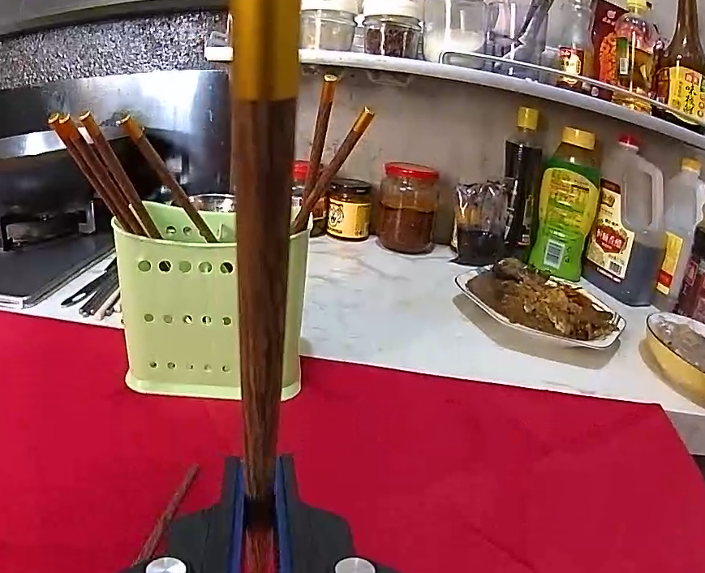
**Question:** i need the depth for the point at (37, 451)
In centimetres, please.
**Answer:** 28.2 cm

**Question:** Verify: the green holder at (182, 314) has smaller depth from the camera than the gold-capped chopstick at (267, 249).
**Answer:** no

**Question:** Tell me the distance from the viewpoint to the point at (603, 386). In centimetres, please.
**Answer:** 47.8 cm

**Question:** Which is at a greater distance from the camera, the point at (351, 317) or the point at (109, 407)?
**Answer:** the point at (351, 317)

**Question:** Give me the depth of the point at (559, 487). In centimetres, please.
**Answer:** 32.9 cm

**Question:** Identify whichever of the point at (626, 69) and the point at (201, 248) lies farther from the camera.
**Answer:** the point at (626, 69)

